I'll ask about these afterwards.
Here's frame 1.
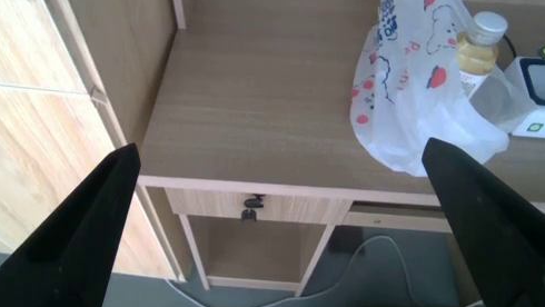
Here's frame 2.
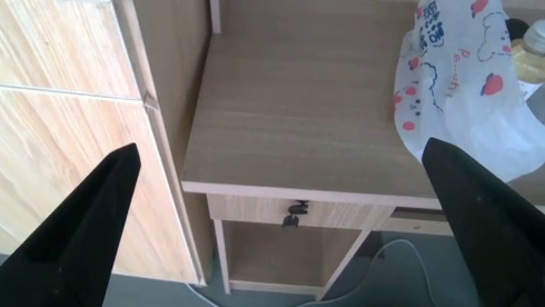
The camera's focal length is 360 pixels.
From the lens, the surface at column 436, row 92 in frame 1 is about 46 centimeters away.
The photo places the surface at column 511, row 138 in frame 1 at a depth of 59 centimeters.
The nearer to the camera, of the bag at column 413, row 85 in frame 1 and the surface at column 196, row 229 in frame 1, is the bag at column 413, row 85 in frame 1.
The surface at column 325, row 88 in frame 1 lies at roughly 62 centimeters from the camera.
